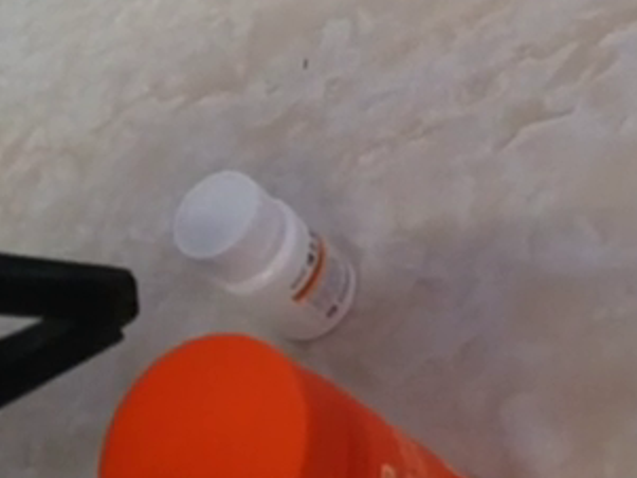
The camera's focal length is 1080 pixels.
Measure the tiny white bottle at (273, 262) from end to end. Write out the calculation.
Actual size ≈ 6.2 cm
Edges: (191, 191), (339, 318)
Size in pixels = √((339 - 191)² + (318 - 191)²) = 195 px
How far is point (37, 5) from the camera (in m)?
0.509
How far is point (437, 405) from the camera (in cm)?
31.6
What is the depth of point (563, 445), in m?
0.295
